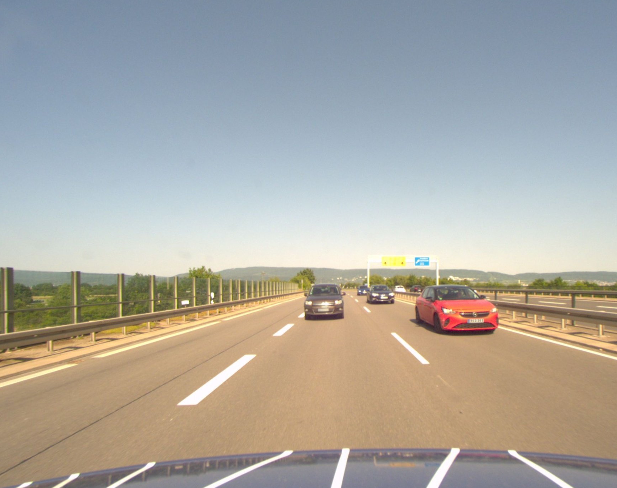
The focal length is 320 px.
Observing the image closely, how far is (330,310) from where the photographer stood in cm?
1379

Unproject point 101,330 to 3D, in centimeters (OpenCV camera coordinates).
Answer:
(-571, 246, 960)

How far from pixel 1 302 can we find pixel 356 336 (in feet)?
29.7

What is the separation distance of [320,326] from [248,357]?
5.53m

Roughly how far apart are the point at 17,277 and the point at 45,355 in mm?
2094

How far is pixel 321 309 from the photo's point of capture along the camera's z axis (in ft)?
45.4

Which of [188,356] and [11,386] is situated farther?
[188,356]

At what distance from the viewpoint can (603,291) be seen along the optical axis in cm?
2232

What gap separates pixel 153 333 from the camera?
12.2m

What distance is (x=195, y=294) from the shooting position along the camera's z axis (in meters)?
18.4

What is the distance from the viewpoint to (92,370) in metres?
7.34

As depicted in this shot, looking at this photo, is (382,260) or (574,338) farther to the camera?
(382,260)

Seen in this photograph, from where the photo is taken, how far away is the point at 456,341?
8.26 meters

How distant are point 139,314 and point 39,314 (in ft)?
15.6

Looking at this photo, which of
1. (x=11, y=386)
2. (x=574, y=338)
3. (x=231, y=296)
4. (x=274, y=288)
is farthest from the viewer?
(x=274, y=288)

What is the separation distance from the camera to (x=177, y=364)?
743 cm

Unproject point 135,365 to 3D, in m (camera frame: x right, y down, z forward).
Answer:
(-3.88, 2.78, 7.61)

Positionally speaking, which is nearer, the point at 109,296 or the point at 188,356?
the point at 188,356

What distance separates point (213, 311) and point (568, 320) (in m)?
15.1

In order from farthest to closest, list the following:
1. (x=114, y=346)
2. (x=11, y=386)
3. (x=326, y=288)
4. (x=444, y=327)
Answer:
(x=326, y=288) → (x=444, y=327) → (x=114, y=346) → (x=11, y=386)

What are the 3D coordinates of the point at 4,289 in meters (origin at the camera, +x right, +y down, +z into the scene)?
(-7.16, 1.15, 8.60)

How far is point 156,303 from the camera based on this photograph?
14436 millimetres

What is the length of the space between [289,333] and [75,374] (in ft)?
19.8
